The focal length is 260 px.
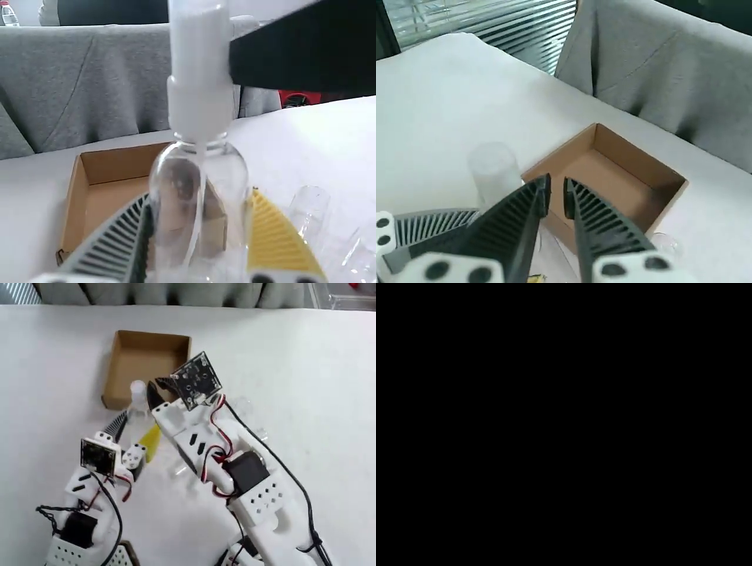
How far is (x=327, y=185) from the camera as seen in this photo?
1.183 ft

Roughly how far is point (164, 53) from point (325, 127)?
327 mm

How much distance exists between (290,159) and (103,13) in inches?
21.72

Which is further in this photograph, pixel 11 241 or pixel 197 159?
pixel 11 241

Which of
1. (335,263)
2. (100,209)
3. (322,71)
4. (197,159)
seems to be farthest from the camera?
(100,209)

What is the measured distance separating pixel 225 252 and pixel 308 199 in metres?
0.274

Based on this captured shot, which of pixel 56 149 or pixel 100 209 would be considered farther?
pixel 56 149

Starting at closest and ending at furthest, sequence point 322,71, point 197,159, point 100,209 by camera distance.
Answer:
point 322,71 < point 197,159 < point 100,209

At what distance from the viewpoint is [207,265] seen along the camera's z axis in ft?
0.346

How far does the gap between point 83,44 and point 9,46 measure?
93 mm

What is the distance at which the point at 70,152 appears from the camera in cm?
45.4

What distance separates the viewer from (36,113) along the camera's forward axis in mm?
413

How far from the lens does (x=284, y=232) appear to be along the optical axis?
0.306ft

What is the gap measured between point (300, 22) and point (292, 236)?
0.219 feet

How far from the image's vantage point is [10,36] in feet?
1.132

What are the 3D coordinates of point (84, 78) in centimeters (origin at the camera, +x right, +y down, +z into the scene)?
(-15.5, -9.5, 39.4)

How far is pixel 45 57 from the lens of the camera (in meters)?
0.365

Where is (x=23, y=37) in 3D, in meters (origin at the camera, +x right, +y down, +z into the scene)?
(-0.216, -0.137, 0.347)

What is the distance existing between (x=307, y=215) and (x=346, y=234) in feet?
0.142

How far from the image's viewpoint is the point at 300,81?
0.234ft

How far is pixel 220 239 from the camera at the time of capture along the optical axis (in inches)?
4.03

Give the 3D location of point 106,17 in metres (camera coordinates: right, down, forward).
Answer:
(-0.201, -0.307, 0.654)

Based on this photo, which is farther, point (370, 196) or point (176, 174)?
point (370, 196)
